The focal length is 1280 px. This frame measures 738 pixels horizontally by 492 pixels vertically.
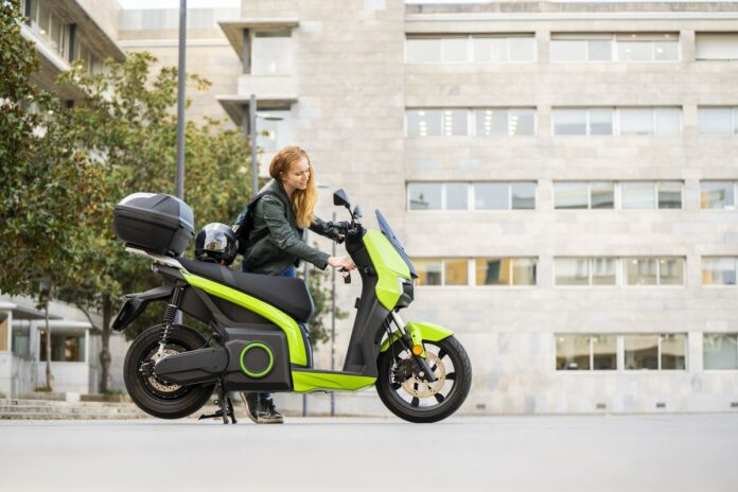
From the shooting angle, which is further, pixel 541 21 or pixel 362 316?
pixel 541 21

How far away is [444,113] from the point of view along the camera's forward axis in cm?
5394

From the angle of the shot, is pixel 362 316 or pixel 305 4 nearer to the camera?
pixel 362 316

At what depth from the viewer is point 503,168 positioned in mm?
53375

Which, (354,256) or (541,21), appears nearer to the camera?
(354,256)

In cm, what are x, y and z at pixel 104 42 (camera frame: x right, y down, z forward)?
(-1169, -897, 5634)

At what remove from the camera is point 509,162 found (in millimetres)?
53375

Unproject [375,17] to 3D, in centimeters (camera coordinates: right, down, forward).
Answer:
(29, -955, 5328)

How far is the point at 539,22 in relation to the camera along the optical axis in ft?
176

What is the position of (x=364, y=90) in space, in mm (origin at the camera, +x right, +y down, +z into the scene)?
(-199, -6480, 53188)

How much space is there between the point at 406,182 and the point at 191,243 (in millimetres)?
18885

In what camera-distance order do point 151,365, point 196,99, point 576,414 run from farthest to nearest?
point 196,99, point 576,414, point 151,365

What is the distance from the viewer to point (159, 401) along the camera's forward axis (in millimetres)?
7535

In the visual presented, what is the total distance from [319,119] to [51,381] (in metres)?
16.5

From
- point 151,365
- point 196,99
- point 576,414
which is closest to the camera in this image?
point 151,365

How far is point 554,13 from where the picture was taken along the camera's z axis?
5369cm

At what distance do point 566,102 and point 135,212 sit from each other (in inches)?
1859

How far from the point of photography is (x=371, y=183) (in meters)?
52.7

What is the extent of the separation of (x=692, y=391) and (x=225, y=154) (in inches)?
934

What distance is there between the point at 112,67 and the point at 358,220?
29538 mm

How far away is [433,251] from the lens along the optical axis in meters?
53.0

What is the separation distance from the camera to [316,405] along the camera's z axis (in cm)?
4831

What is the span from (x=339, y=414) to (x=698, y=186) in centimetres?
1790
